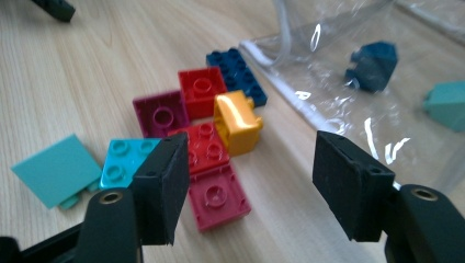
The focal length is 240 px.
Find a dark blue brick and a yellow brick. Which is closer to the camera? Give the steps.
Dark blue brick: pixel (238, 73), depth: about 20.0 cm
Yellow brick: pixel (238, 122), depth: about 14.7 cm
Comparison: 14.7 < 20.0
Answer: yellow brick
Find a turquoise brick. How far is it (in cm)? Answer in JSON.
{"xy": [124, 161], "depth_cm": 14.0}
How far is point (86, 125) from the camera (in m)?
0.172
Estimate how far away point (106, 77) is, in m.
0.200
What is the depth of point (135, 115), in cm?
18.1
